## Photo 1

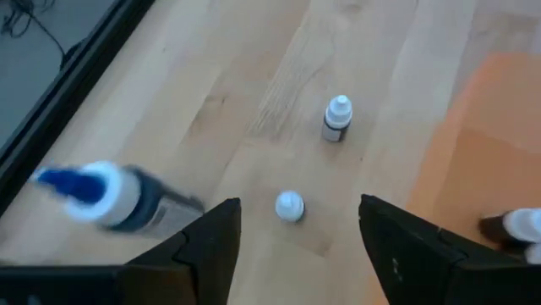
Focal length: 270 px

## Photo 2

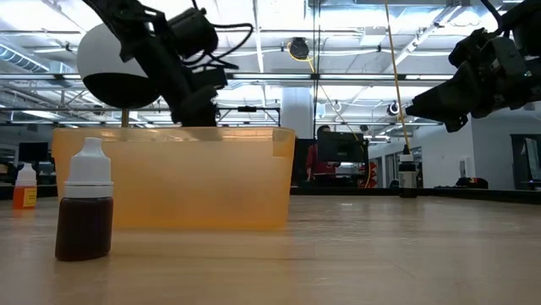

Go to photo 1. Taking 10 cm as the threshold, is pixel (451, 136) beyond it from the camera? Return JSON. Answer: {"answer": true}
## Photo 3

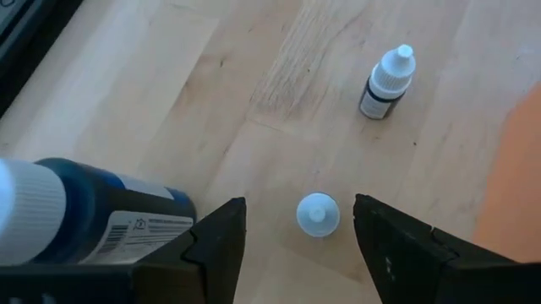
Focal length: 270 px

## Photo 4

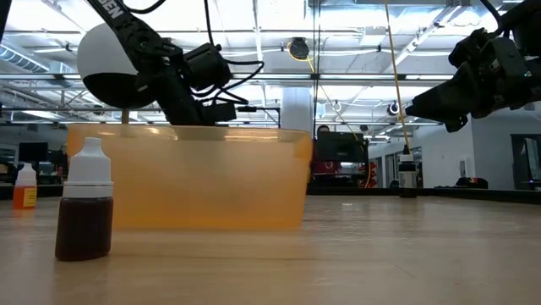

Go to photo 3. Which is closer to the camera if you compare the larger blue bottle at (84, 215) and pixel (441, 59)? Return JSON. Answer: {"answer": "larger blue bottle at (84, 215)"}
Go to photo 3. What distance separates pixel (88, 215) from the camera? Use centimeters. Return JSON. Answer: {"answer_cm": 8}
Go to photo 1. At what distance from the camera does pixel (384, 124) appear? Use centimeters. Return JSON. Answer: {"answer_cm": 21}
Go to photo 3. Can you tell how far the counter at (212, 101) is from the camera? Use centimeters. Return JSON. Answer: {"answer_cm": 16}
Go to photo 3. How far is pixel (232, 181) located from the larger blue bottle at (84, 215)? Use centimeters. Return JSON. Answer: {"answer_cm": 8}
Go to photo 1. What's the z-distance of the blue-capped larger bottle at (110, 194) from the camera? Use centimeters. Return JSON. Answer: {"answer_cm": 12}
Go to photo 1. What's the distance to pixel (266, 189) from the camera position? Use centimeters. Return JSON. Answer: {"answer_cm": 20}
